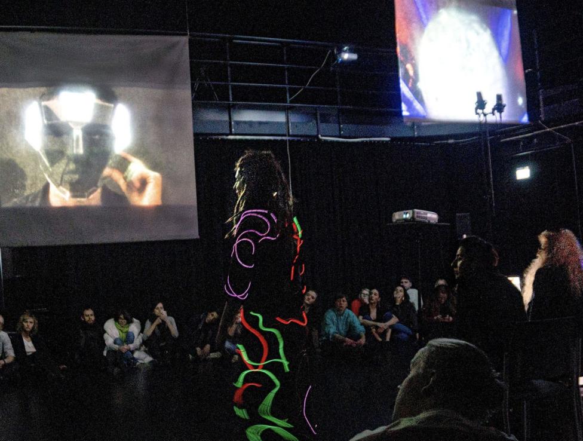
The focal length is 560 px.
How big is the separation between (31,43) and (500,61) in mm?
5177

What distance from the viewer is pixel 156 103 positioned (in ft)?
16.8

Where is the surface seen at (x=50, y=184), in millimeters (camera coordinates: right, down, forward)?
(-2053, -303, 4805)

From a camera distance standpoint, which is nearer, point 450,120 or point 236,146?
point 450,120

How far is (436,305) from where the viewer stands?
25.2 feet

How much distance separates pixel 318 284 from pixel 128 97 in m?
4.15

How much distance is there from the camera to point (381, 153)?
8.79 m

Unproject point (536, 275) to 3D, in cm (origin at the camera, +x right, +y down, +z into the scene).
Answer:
(139, 31, 319)

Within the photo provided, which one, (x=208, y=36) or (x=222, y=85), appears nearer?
(x=208, y=36)

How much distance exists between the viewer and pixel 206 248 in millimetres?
7730

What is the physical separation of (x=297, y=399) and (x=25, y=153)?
11.3 ft

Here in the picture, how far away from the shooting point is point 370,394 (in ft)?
15.1

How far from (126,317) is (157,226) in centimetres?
231

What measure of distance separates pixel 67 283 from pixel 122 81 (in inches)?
127

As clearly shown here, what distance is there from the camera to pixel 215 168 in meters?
7.80

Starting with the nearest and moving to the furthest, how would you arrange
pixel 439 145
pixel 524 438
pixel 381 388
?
pixel 524 438
pixel 381 388
pixel 439 145

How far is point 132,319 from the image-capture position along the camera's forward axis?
7.12 meters

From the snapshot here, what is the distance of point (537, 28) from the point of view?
734cm

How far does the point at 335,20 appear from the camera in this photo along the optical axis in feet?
22.9

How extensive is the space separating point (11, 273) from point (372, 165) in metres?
5.25

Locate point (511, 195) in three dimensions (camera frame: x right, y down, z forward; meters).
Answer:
(3.19, -0.36, 8.19)

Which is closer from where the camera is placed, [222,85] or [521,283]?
[521,283]

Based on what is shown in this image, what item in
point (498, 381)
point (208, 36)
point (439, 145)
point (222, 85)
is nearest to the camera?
point (498, 381)
